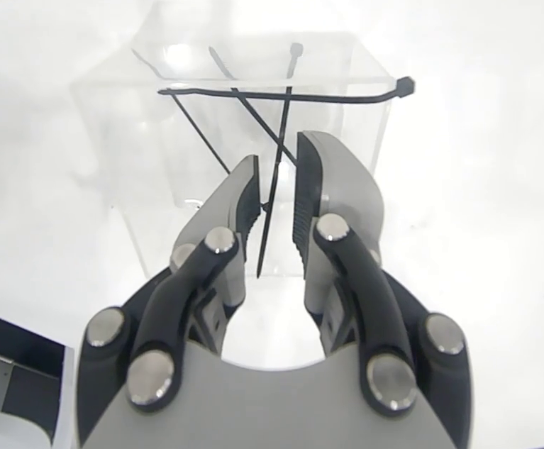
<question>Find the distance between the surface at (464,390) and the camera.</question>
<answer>6.9 cm</answer>
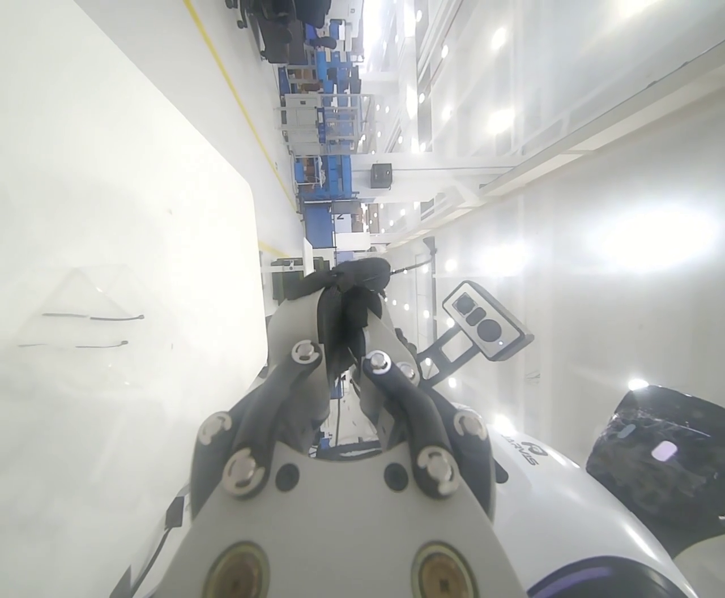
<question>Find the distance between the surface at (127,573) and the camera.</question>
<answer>27.2 cm</answer>
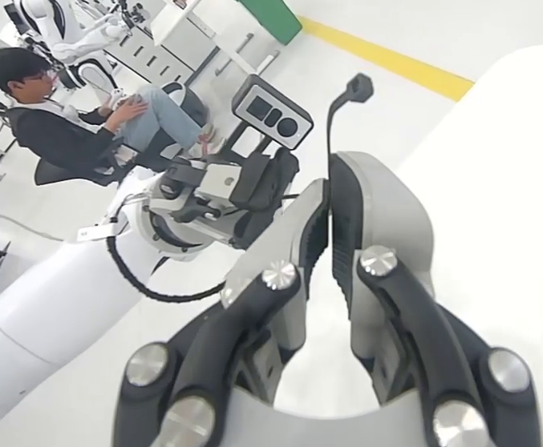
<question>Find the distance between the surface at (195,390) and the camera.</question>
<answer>7.1 cm</answer>
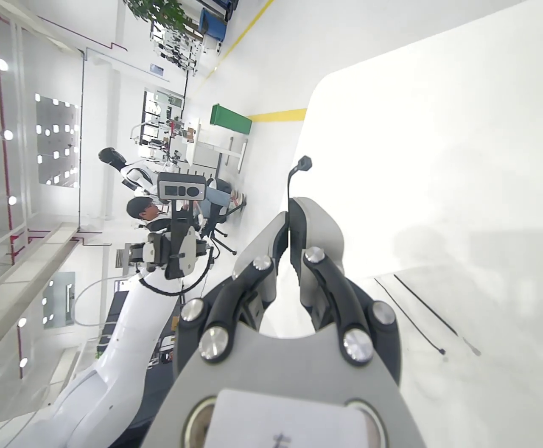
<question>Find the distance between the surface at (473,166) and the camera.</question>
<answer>20.2 cm</answer>
